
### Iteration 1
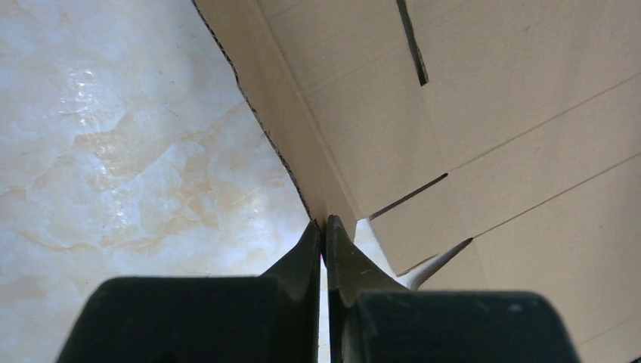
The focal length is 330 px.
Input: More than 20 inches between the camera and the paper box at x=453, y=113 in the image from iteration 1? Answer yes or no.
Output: no
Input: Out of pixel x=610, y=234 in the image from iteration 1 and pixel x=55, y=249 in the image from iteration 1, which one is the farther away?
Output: pixel x=610, y=234 in the image from iteration 1

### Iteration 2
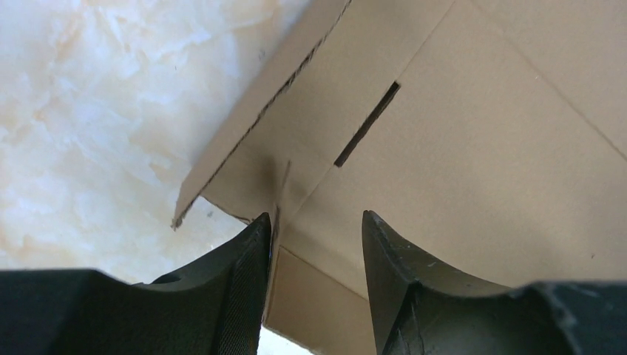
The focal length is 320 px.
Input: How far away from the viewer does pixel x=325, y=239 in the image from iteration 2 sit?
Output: around 8.2 inches
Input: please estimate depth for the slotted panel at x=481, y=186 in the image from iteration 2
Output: around 8.5 inches
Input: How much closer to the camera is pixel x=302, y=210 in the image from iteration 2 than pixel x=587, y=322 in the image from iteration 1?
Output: 3.6 inches
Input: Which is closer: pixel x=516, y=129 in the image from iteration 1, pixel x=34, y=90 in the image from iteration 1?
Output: pixel x=34, y=90 in the image from iteration 1
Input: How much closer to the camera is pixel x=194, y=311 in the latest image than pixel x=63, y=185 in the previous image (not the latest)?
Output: 4.1 inches
